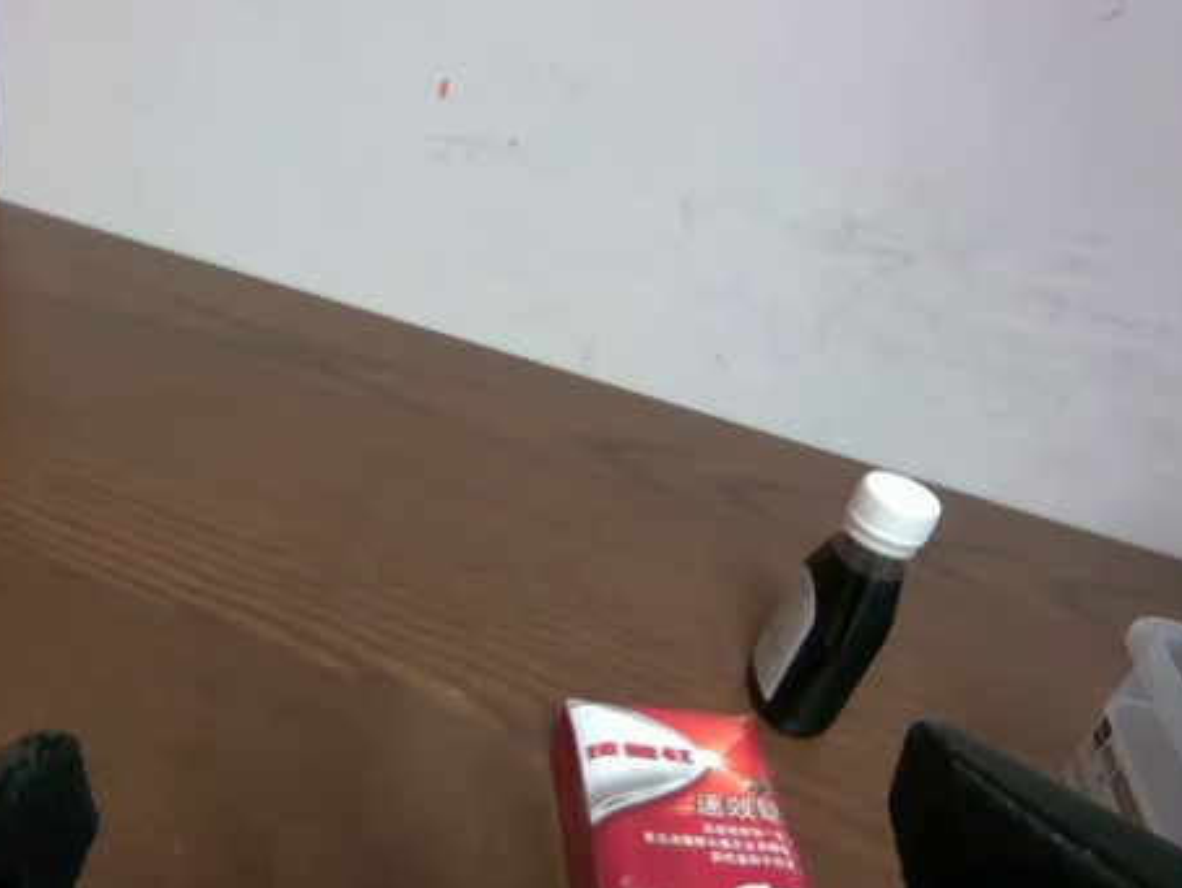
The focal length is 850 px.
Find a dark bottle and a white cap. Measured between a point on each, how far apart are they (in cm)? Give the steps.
Dark bottle: pixel (834, 615), depth ≈ 32.8 cm
White cap: pixel (891, 509), depth ≈ 30.8 cm
Offset across the image ≈ 4.4 cm
Depth offset = 32.8 − 30.8 = 2.0 cm
Distance = √(offset across the image² + depth offset²) = √(4.4² + 2.0²) = 4.8 cm
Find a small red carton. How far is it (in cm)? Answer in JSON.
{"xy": [683, 855], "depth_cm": 24.8}
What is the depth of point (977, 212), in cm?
49.9
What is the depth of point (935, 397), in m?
0.55
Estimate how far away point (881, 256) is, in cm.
52.4
